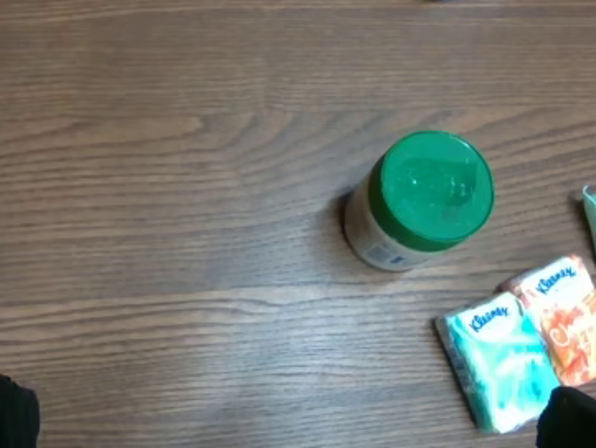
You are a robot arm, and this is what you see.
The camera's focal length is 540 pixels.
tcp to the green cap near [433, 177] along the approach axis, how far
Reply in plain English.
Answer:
202 mm or so.
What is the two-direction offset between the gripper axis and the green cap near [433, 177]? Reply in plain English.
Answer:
The gripper should go 81 mm to the right and 37 mm down.
